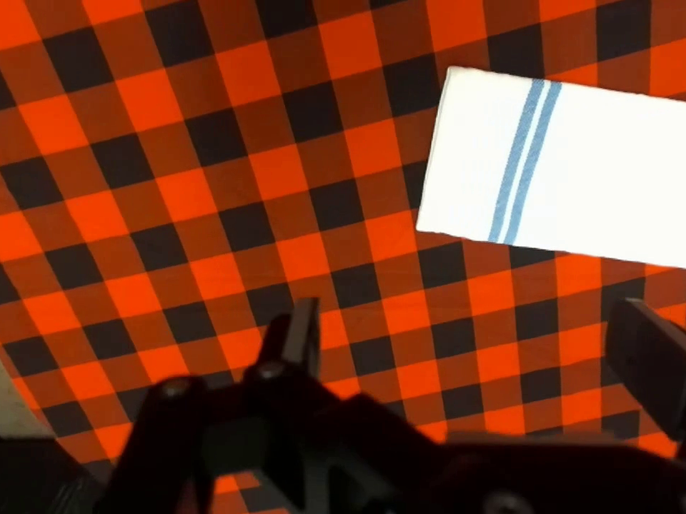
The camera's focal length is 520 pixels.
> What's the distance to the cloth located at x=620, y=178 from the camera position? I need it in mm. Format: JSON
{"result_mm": 434}
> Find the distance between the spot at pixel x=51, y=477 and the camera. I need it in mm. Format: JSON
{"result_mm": 1481}
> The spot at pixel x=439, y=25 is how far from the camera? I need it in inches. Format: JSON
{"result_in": 15.4}
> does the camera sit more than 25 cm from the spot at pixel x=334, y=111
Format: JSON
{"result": true}
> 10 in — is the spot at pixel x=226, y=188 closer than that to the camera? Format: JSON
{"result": false}
